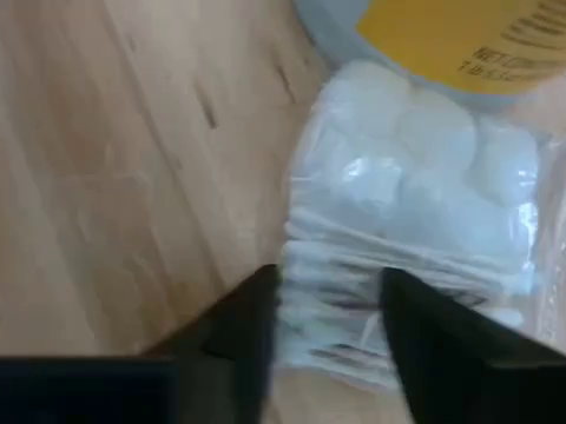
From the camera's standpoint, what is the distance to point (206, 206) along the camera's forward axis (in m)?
0.111

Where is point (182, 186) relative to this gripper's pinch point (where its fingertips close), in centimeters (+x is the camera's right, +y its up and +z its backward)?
(-4.2, 2.6, -0.1)

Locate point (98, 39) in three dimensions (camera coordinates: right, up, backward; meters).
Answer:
(-0.053, 0.050, -0.111)

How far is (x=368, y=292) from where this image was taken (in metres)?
0.107

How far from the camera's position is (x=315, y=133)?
10.5 cm

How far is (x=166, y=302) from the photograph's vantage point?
104 millimetres

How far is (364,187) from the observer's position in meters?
0.103

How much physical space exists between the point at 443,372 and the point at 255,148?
7.8cm

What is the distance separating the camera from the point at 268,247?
11.2 cm

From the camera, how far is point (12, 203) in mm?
100

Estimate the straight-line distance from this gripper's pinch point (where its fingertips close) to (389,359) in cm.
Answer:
2.9

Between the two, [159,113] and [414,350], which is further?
[159,113]

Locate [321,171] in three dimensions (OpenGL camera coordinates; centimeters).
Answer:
(1.0, 1.1, -10.4)

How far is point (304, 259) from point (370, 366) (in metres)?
0.037

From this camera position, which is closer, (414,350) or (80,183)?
(414,350)

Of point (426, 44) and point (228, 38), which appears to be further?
point (228, 38)

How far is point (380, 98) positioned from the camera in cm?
10.7

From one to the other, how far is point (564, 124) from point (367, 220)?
0.101 metres

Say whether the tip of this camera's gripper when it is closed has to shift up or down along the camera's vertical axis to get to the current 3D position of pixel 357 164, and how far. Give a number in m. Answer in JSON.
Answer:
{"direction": "up", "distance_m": 0.032}

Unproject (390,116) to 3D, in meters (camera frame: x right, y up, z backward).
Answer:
(0.031, 0.027, -0.107)

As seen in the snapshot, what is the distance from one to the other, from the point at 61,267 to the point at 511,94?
13.8cm

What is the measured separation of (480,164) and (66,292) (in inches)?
4.78

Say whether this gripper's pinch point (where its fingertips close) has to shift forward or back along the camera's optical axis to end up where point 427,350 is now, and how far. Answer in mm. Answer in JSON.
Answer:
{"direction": "back", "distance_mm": 34}

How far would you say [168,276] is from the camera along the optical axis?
10.5 cm

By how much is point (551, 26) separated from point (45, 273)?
0.439ft
